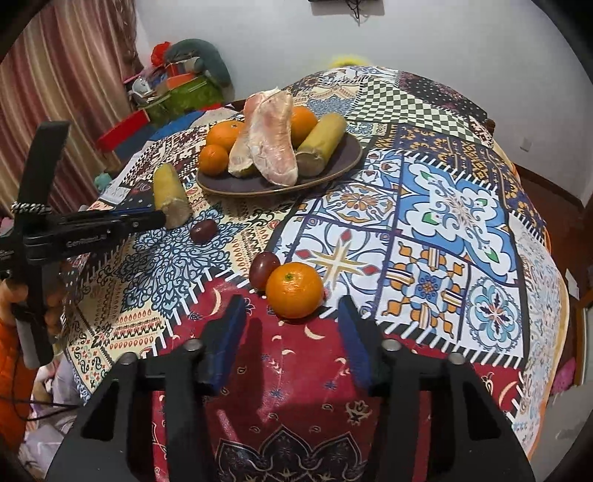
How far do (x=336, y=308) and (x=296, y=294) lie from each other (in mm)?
31

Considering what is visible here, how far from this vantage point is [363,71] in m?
0.437

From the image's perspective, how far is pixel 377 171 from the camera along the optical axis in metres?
0.212

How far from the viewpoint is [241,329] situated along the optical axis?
10.1 centimetres

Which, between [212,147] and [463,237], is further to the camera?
[212,147]

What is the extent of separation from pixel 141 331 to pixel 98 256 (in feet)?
0.443

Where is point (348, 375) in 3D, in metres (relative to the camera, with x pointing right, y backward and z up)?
(0.031, -0.105, -0.068)

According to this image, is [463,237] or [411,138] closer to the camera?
[463,237]

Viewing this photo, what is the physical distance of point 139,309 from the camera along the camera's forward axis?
14.9 centimetres

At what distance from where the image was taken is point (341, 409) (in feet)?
0.301

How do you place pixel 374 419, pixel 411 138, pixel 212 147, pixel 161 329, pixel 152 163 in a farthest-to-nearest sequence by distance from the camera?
pixel 152 163 > pixel 411 138 > pixel 212 147 > pixel 161 329 > pixel 374 419

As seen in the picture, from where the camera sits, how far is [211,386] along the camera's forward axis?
0.198ft

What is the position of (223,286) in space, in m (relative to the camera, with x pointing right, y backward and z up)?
(-0.047, -0.157, -0.029)

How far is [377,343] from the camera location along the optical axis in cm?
7.6

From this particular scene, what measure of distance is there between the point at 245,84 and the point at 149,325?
1759 millimetres

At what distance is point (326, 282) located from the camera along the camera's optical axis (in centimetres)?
14.7

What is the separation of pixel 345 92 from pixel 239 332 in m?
0.516
